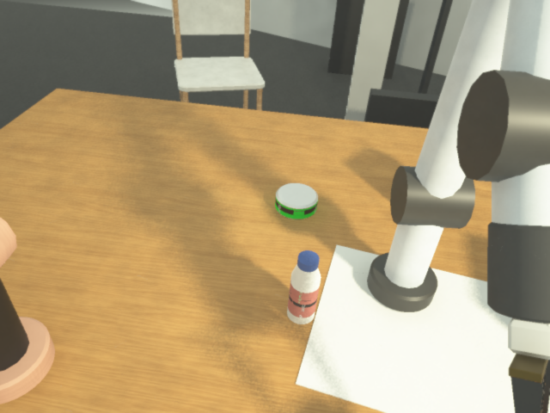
Question: What's the depth to the bottle at (304, 288)? Reply in plain English.
Answer: The depth is 609mm.

Question: Does the camera see the surface at (27, 357) from a shorter distance than the can at (296, 201)? Return a boolean.
Answer: True

Question: camera to the surface at (183, 225) distance pls
Reply in plain English.
Answer: Looks like 822mm.

Question: Need depth of the surface at (33, 123) from the camera. Reply in plain English.
Answer: Around 1105mm.

